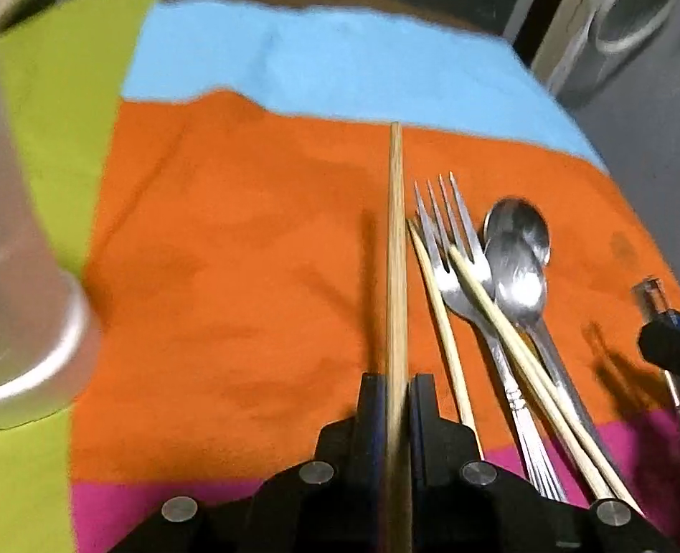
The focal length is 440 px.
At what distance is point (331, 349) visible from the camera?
164 mm

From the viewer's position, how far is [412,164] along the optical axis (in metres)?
0.237

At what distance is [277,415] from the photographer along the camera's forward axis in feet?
0.475

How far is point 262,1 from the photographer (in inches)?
13.13

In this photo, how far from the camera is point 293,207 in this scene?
200 mm

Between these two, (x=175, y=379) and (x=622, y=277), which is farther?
(x=622, y=277)

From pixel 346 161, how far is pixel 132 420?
16.2cm

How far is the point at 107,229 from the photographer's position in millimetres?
173

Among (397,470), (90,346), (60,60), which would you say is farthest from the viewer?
(60,60)

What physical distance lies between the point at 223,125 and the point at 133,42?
0.125m

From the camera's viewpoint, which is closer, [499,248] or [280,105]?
[499,248]

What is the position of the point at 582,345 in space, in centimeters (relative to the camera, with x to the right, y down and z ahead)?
(11.4, 3.3, 18.5)

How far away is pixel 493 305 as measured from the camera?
0.177m

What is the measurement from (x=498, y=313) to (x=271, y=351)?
3.68 inches

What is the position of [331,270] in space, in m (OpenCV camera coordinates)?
(-0.004, -0.003, 0.185)

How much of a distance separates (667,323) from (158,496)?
196mm

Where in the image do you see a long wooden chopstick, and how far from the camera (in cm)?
(395, 249), 15.3 cm

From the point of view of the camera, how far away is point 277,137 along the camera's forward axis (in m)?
0.224
